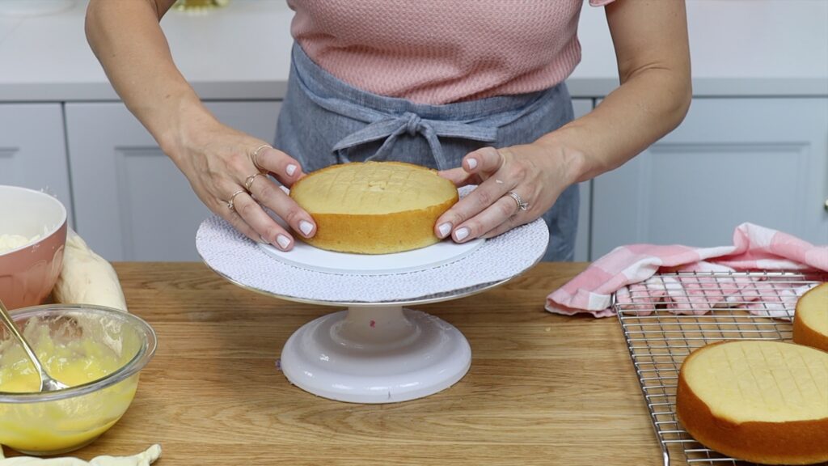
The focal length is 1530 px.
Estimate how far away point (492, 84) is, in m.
1.602
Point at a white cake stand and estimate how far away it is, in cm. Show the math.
Position in the image: (373, 308)
Opposite edges: (206, 264), (534, 264)
Apparent size = 534 - 206 = 328 px
Real size ~ 28.1 cm
Depth = focal length * real size / apparent size = 1530 * 28.1 / 328 = 131.1 cm
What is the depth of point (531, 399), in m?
1.301
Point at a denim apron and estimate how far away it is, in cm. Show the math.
Position in the image: (418, 131)
Opposite edges: (281, 106), (577, 188)
Apparent size = sqrt((577 - 281)**2 + (188 - 106)**2) = 307 px
Real size ~ 33.3 cm
Depth = focal length * real size / apparent size = 1530 * 33.3 / 307 = 166.0 cm
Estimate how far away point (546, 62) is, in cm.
161.2
